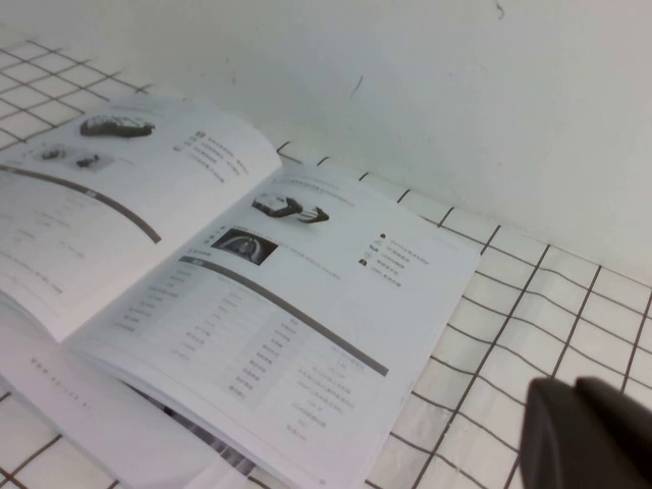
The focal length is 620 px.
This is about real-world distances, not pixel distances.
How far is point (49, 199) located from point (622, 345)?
462mm

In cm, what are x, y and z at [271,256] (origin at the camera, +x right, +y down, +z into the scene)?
(-4.1, -0.1, 48.0)

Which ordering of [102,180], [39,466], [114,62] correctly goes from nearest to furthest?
[39,466] → [102,180] → [114,62]

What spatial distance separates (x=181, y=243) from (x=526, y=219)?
0.321m

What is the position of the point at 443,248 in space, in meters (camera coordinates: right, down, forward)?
(0.108, -0.009, 0.556)

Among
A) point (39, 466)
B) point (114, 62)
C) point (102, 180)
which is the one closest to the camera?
point (39, 466)

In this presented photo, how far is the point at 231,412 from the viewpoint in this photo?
378 millimetres

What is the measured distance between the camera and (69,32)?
0.753 meters

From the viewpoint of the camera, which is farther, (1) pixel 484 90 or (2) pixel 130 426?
(1) pixel 484 90

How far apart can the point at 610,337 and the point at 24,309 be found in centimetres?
43.7

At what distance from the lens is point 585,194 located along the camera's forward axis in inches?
21.37

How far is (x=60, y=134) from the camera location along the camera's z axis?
570mm

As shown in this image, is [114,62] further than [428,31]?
Yes

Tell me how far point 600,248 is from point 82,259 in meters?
0.440

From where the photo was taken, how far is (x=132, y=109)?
604mm

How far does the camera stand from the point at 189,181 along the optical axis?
519mm

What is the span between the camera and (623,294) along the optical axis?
0.548m

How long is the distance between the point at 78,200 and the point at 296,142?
26.7 centimetres

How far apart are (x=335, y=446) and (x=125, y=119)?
0.370 meters

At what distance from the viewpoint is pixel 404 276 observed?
51.0 centimetres

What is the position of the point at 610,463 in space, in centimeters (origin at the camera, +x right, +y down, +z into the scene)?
(4.0, 2.9, 8.7)

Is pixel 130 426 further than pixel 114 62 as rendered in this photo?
No

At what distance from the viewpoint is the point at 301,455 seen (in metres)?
0.375
